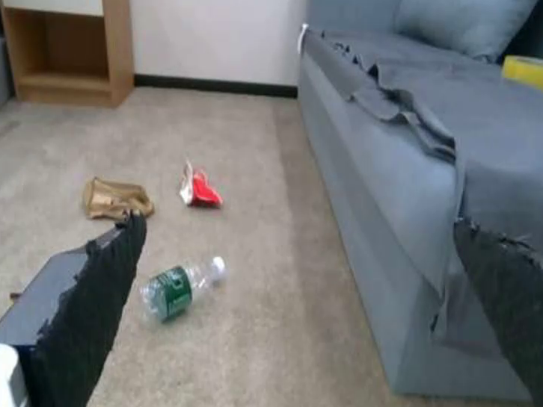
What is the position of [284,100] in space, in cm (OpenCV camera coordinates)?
(6.6, -38.9, 187.2)

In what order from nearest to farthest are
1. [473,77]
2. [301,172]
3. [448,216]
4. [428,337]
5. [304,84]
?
[448,216], [428,337], [473,77], [301,172], [304,84]

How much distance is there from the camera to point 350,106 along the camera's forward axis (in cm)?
78.7

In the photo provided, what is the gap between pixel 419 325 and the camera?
532 millimetres

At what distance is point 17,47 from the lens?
1490 mm

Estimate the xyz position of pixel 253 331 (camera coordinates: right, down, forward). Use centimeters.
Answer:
(-3.4, 17.8, 67.0)

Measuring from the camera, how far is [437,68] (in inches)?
35.76

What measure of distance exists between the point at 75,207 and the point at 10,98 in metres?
0.85

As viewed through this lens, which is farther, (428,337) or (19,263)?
(19,263)

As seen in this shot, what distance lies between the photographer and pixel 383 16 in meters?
1.64

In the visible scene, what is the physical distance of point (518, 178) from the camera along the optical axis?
1.406 feet

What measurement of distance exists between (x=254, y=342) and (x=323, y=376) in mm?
129

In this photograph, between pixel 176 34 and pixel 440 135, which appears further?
pixel 176 34

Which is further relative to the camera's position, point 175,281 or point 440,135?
point 175,281

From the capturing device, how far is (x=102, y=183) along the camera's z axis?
914mm

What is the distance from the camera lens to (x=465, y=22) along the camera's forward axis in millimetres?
1125

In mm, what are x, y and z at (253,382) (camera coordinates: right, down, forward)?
(-28, 219, 583)

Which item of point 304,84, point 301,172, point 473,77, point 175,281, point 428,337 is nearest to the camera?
point 428,337

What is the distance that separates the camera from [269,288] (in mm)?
769

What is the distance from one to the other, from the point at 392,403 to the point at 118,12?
1.59 m

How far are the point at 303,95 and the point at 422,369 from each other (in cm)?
108.7

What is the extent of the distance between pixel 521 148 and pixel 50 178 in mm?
1114

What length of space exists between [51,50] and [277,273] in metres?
1.56
